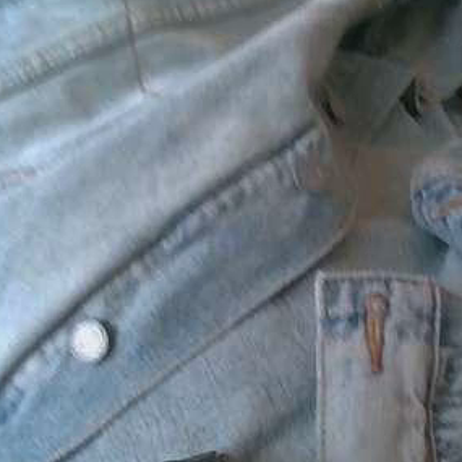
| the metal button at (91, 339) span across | 1.6 cm |
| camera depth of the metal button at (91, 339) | 23.0 cm |
